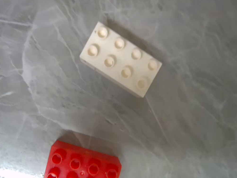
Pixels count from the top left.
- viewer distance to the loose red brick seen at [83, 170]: 5.1 in
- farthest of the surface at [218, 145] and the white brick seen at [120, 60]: the surface at [218, 145]
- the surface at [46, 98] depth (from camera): 5.8 in
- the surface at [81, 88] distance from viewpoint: 6.0 in
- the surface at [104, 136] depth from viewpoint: 6.1 in
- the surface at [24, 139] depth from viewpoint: 5.5 in
